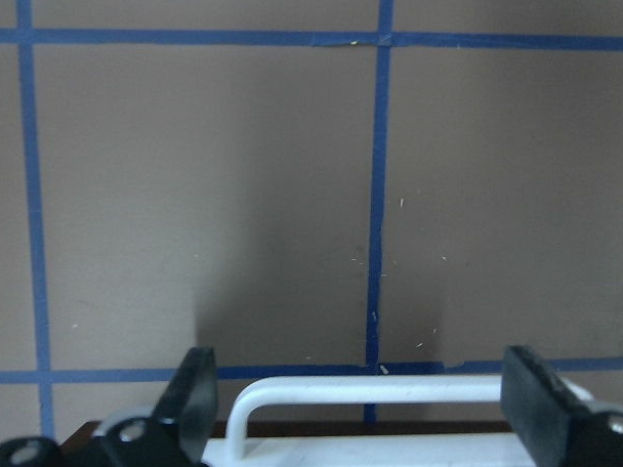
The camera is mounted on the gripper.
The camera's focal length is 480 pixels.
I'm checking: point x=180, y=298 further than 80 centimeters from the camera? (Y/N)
N.

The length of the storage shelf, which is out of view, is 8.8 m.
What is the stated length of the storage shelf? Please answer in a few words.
8.8 m

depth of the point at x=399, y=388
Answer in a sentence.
Judging by eye, the point at x=399, y=388 is 20.6 centimeters from the camera.

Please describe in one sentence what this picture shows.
The picture shows a grey-brown surface marked with a grid of blue lines, with a white, rounded-edged object lying between two dark gripper fingers at the bottom of the view.

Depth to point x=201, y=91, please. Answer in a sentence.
Seen from the camera, point x=201, y=91 lies at a depth of 33.2 centimeters.

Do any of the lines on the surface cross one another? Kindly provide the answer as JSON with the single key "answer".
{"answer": "yes"}

